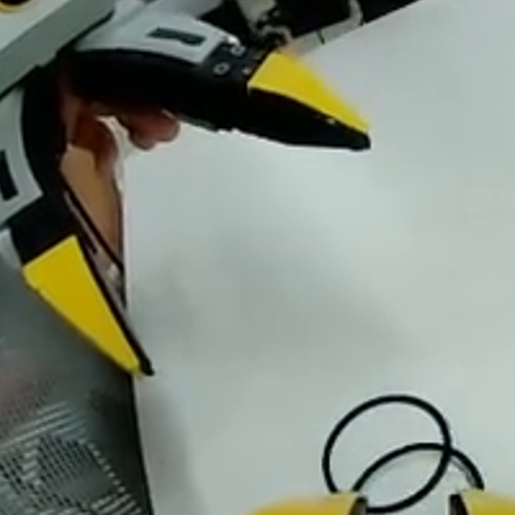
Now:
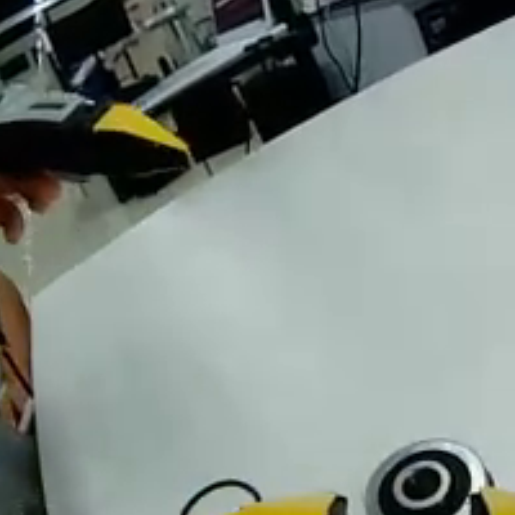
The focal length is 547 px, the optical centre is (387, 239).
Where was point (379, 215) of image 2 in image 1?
out of view
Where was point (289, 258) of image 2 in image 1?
[450, 126]
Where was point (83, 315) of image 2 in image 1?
[188, 177]
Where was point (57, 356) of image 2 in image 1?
[155, 223]
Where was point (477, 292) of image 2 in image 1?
out of view
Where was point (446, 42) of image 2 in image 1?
out of view
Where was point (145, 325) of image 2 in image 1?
[268, 191]
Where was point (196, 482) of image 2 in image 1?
[348, 393]
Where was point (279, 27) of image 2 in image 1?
out of view
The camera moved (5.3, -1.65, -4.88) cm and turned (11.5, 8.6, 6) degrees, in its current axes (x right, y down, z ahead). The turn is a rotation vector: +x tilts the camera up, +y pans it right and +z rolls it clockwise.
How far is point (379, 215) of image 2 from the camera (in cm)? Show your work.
Same point in image 1: out of view, so can't triangulate
Estimated depth ≈ 38.6 cm
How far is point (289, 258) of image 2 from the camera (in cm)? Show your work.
Same point in image 1: (450, 126)
Lens distortion: small
Without the rotation = (450, 126) rotated by (-11.5, -8.6, -6) degrees = (361, 236)
Disparity in x = 361 − 289 = 72 px
Pixels from centre = 361 − 387 = -26 px
Depth = (focal length × move right − pixels from centre × move ahead) / disparity = (547 × 5.3 − (-26) × (-4.88)) / 72 = (2899.1 − 126.88) / 72 = 2772.22 / 72 = 38.5 cm
